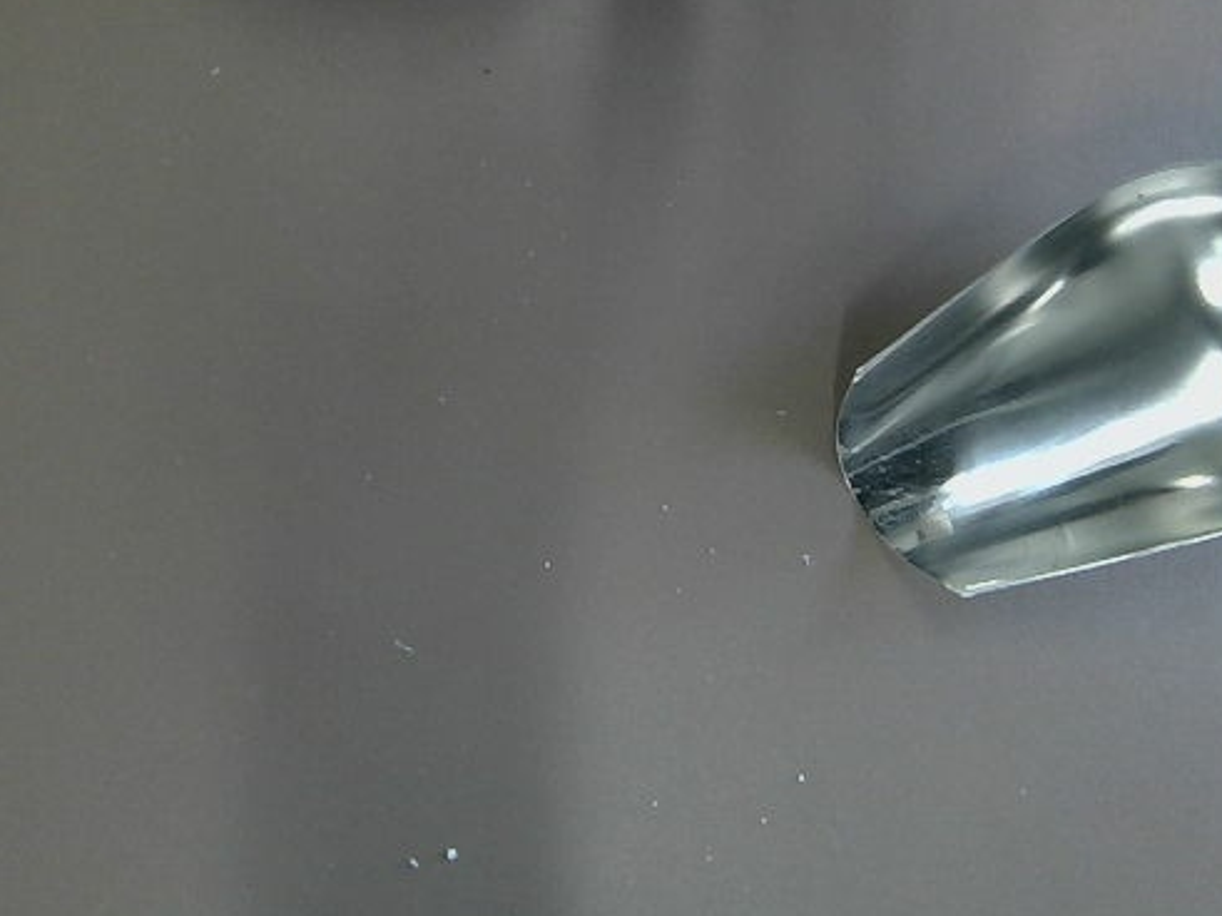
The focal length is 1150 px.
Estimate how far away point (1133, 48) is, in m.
0.343
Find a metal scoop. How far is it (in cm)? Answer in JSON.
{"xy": [1121, 379], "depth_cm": 31.3}
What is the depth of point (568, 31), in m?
0.337
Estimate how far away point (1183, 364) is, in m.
0.311
